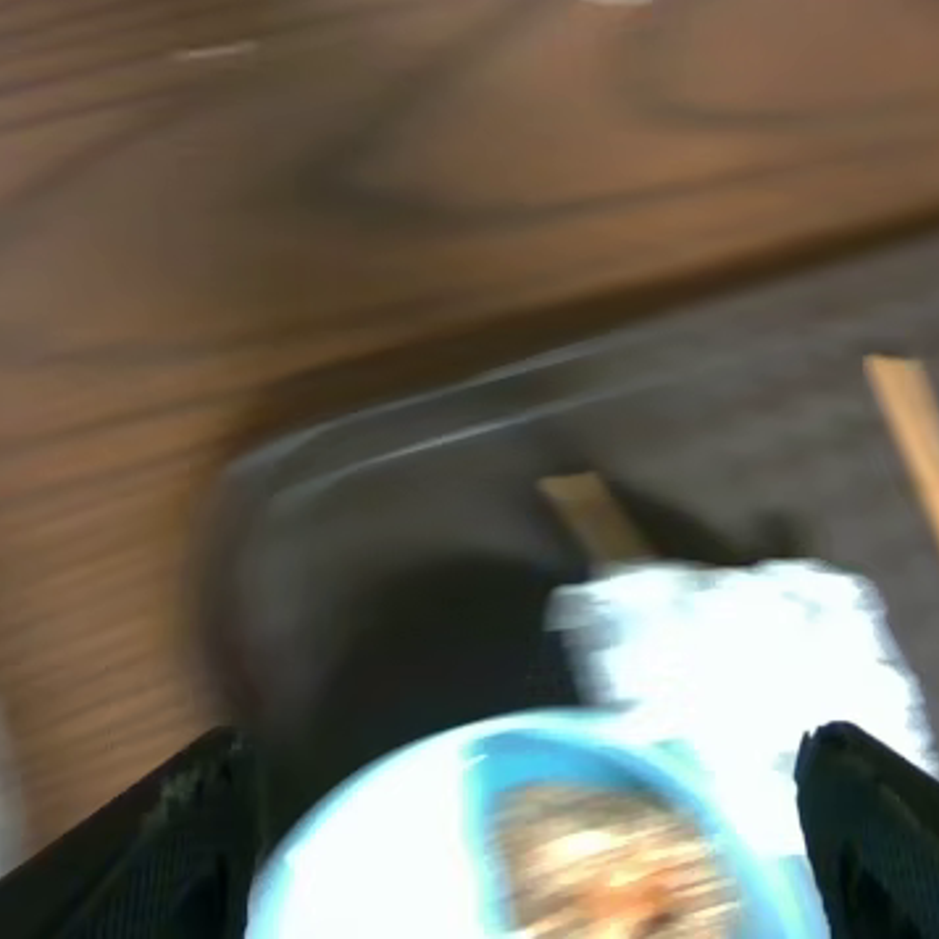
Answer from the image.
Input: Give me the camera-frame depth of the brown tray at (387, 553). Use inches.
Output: 8.9 in
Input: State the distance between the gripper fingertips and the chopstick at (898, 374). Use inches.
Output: 7.5 in
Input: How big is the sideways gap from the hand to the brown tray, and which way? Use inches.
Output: left: 1.5 in
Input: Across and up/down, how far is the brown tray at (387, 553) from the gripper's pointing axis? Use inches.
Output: left: 1.5 in, then down: 1.9 in
